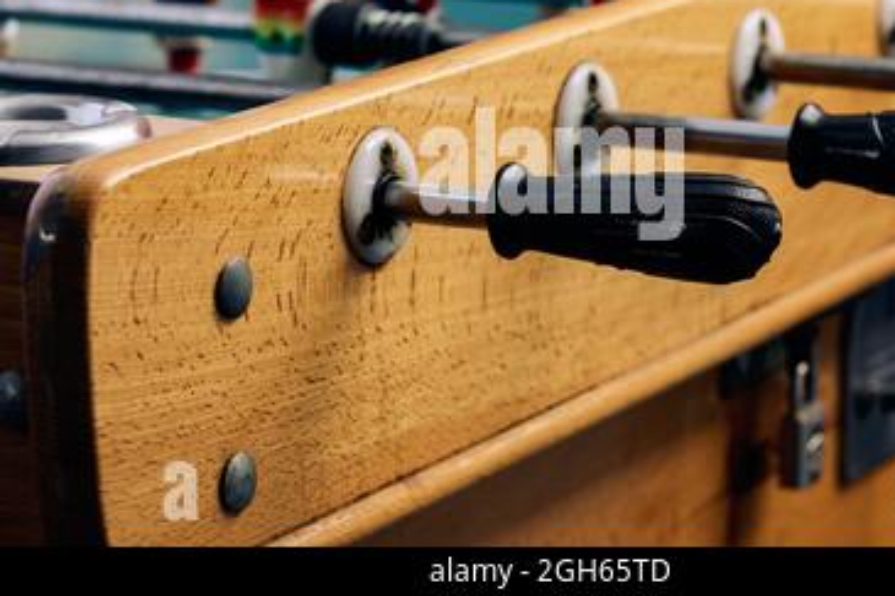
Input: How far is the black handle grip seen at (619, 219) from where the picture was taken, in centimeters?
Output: 158.1 centimeters
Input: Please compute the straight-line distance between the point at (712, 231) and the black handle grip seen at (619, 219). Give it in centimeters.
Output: 3.8 centimeters
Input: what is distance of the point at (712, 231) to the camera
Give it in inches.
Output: 61.9 inches
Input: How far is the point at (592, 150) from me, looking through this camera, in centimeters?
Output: 177.4 centimeters
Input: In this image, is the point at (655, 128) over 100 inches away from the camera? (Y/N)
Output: N
